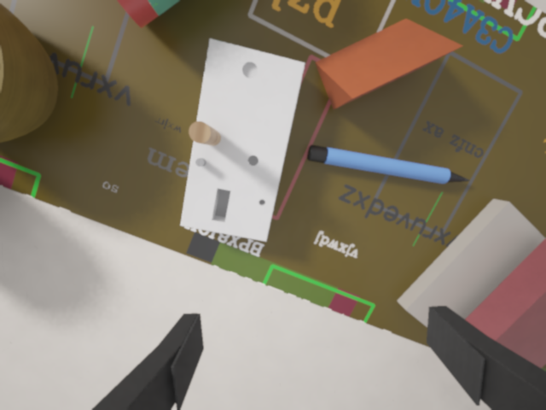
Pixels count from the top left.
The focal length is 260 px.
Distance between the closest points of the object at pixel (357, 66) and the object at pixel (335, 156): 3 cm
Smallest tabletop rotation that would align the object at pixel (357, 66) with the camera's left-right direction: 25 degrees
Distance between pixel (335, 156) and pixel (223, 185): 9 cm
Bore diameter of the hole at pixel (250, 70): 1 cm
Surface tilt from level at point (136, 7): 76 degrees
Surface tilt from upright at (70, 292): 90 degrees
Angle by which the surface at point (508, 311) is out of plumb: 15 degrees
